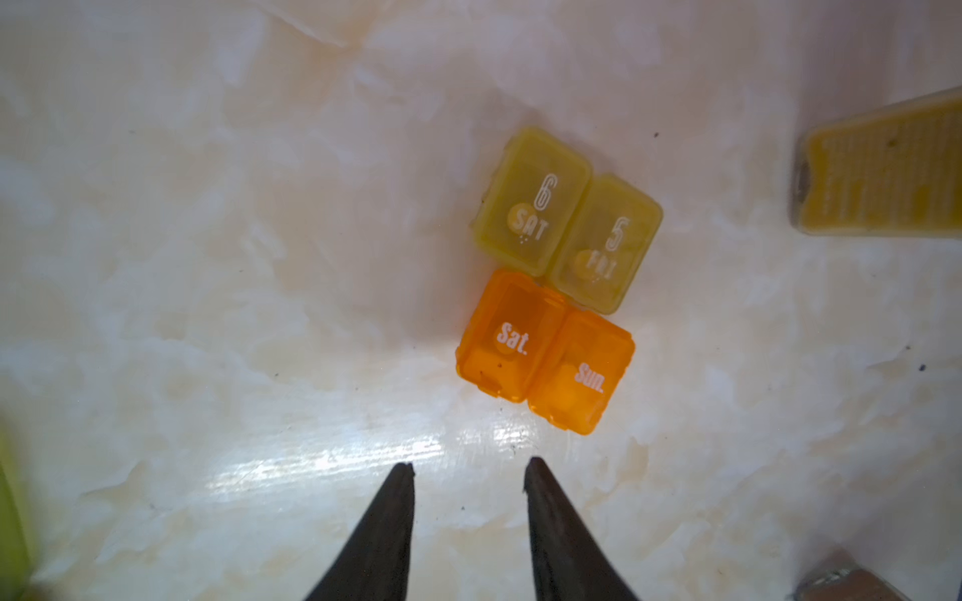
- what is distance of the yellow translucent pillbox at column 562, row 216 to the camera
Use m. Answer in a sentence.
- The distance from the camera to the yellow translucent pillbox at column 562, row 216 comes out to 0.120m.
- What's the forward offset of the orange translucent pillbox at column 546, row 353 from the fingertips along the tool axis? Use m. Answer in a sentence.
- The axial distance from the jaws to the orange translucent pillbox at column 546, row 353 is 0.039m.
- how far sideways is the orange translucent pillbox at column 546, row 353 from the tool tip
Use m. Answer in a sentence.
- Measured sideways from the fingers, the position of the orange translucent pillbox at column 546, row 353 is 0.027m right.
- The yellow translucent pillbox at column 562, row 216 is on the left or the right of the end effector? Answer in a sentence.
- In this image, the yellow translucent pillbox at column 562, row 216 sits on the gripper's right.
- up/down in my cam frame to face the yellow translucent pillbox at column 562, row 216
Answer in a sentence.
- Going by the hand-eye camera, the hand must shift toward the yellow translucent pillbox at column 562, row 216 up.
